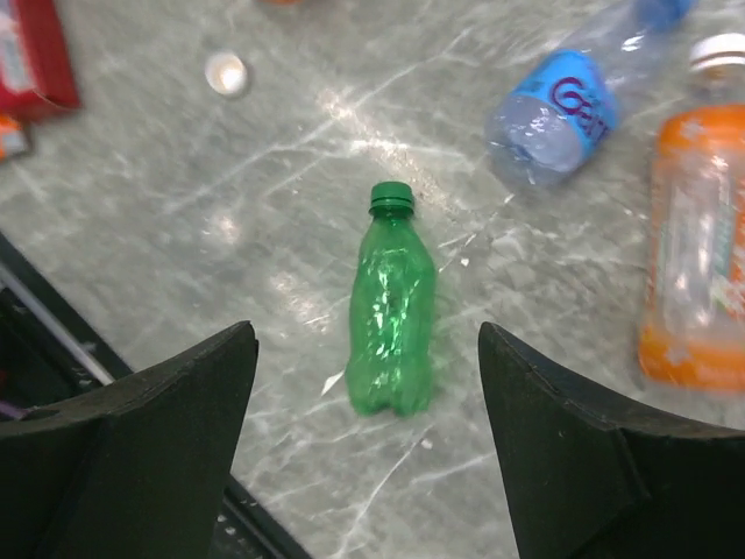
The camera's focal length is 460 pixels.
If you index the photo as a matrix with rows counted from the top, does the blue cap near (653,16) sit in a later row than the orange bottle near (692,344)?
No

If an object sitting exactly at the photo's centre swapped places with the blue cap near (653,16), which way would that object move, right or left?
Right

